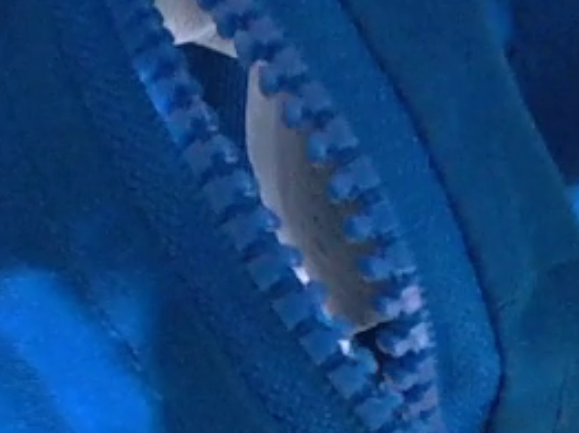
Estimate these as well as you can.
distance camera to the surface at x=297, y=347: 8.8 cm.
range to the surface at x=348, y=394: 8.7 cm.
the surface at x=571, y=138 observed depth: 19.1 cm.
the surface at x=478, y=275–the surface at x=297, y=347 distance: 2.4 cm.
